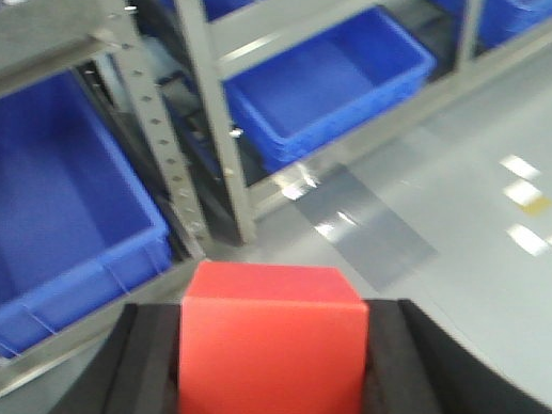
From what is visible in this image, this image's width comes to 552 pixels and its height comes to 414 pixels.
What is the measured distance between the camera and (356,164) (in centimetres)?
114.6

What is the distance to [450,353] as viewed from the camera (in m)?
0.09

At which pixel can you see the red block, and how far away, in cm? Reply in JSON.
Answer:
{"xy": [272, 378], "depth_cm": 9.6}

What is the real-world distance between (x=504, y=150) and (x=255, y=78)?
0.69 meters

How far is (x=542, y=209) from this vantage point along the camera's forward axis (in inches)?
46.67

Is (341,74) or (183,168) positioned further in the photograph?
(341,74)

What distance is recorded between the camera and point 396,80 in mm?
1330

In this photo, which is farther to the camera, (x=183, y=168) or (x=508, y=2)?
(x=508, y=2)

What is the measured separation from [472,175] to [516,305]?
273 millimetres

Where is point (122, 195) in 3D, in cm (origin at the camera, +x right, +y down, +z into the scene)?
(-34.0, -2.5, 115.9)

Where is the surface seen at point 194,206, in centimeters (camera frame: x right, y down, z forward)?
(-16.4, -0.1, 106.7)

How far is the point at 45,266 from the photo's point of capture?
3.250 ft

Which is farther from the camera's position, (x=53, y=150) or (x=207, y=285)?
(x=53, y=150)

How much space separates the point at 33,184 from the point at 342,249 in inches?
28.94

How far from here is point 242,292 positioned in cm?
9.7

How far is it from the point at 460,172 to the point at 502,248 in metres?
0.17

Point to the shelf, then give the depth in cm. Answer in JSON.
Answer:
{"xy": [22, 43], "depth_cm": 59.8}

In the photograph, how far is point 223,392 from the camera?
0.314ft

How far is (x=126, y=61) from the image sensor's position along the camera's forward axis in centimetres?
76.2
